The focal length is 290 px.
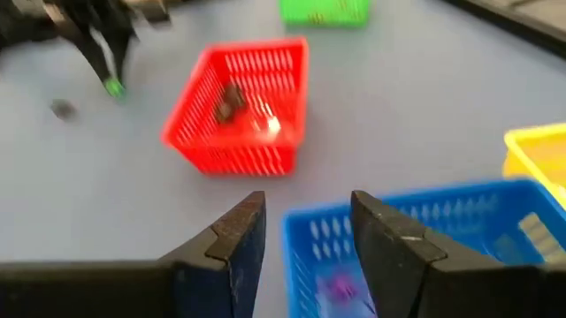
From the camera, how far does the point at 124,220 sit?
0.836 feet

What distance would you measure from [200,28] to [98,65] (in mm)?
196

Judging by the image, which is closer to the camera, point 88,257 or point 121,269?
point 121,269

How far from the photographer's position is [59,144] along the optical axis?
337 mm

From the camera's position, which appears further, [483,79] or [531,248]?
[483,79]

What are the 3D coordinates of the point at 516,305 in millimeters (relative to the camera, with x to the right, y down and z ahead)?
(34, 21, 41)

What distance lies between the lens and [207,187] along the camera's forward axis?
267 millimetres

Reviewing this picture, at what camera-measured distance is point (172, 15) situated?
0.562 meters

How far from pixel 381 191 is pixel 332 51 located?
0.236 metres

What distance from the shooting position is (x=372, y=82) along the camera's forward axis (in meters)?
0.341

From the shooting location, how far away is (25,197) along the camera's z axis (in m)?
0.287

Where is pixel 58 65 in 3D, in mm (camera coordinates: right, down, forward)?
(-370, -156, 476)

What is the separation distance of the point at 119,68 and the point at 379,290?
1.370 feet

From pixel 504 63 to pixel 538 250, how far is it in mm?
262

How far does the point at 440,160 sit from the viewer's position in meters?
0.255

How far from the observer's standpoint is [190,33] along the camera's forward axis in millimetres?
495

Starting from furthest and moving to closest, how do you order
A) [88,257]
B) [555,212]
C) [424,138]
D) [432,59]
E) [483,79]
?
[432,59] → [483,79] → [424,138] → [88,257] → [555,212]

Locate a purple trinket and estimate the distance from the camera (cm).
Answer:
(339, 285), 19.5 cm
